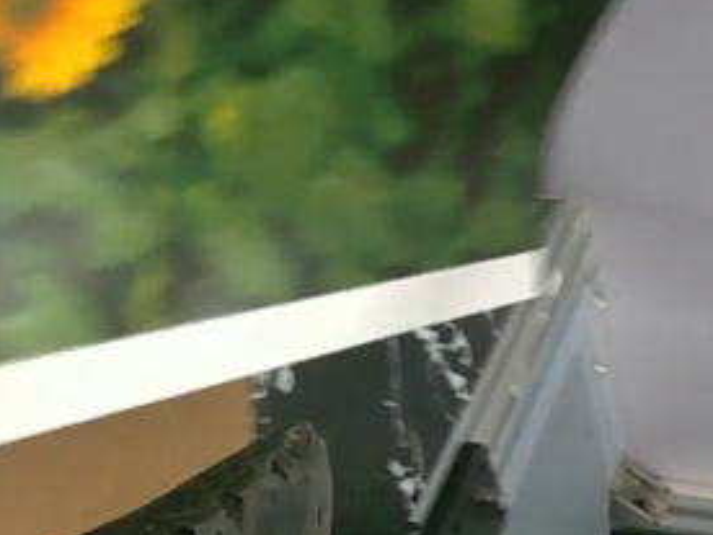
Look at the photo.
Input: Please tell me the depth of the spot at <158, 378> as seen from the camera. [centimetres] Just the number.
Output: 28.1
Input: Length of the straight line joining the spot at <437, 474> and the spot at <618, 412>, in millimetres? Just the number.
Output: 302
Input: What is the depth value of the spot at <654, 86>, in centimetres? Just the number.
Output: 61.8
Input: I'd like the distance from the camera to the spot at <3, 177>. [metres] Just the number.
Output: 0.250
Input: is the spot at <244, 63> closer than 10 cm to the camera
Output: no
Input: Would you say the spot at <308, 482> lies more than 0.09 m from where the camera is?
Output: yes
